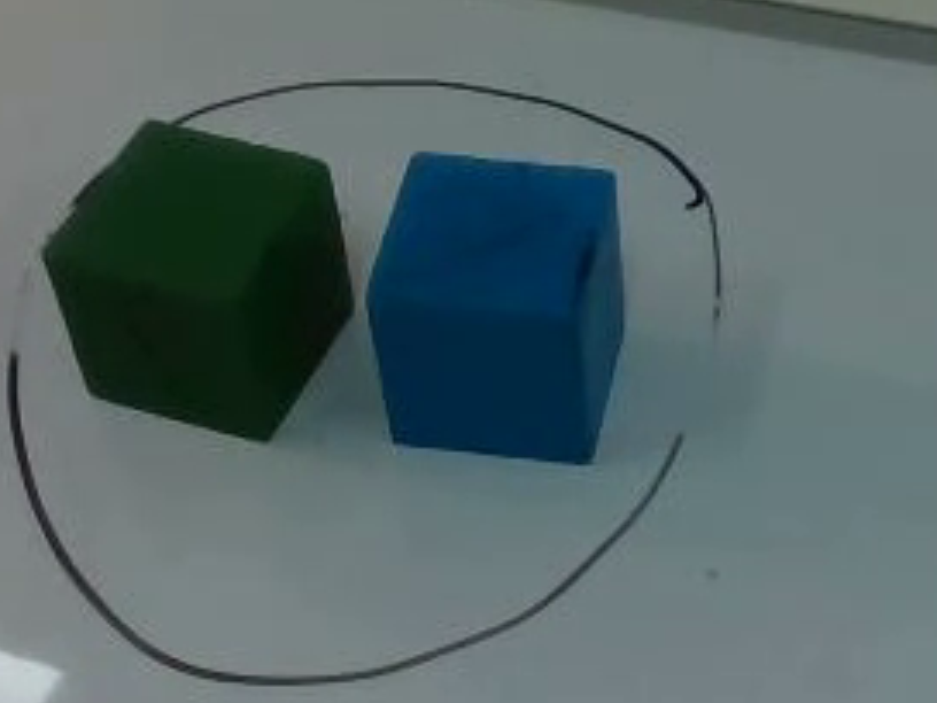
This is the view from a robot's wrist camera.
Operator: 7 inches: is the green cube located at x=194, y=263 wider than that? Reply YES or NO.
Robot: NO
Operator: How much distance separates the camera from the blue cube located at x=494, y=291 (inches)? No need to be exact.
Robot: 18 inches.
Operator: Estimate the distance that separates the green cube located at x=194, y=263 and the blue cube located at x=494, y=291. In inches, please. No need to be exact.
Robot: I get 3 inches.
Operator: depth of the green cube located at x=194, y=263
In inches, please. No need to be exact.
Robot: Close to 18 inches.
